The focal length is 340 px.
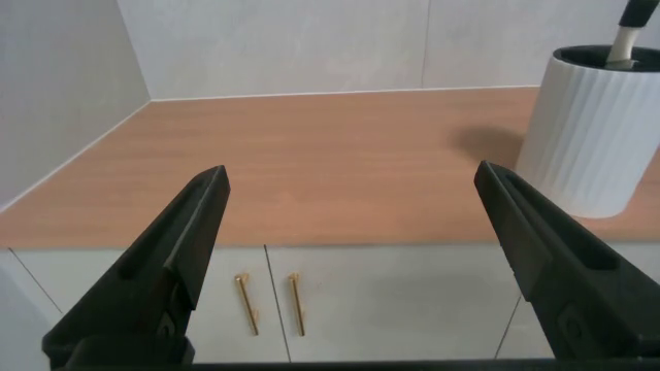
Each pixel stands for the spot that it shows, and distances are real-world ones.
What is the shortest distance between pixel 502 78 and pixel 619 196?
1.931 ft

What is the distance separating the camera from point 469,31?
86.3cm

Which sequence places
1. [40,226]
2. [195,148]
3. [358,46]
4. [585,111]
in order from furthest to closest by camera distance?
[358,46], [195,148], [40,226], [585,111]

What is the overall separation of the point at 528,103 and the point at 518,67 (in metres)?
0.155

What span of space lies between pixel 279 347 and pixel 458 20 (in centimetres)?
87.8

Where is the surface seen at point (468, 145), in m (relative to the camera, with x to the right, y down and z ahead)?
(0.277, -0.087, 0.654)

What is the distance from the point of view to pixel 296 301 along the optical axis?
0.530m

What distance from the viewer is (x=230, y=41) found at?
0.874 m

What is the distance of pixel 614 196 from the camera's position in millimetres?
447

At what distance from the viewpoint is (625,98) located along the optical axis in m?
0.378

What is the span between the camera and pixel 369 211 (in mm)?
495

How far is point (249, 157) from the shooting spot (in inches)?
25.55

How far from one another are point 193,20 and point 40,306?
0.704 m

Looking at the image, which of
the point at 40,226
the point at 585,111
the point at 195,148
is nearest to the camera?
the point at 585,111

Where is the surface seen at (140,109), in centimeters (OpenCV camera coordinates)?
(-50.8, -21.9, 90.6)

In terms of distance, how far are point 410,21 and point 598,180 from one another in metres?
0.608

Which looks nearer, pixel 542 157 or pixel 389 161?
pixel 542 157

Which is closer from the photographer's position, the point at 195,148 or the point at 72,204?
the point at 72,204

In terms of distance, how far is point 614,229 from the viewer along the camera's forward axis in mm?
448

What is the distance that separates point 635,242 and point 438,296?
287 mm

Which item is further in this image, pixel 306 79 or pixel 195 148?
pixel 306 79

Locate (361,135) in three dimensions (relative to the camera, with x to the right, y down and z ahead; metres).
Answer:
(0.072, -0.116, 0.714)

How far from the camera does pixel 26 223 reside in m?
0.508
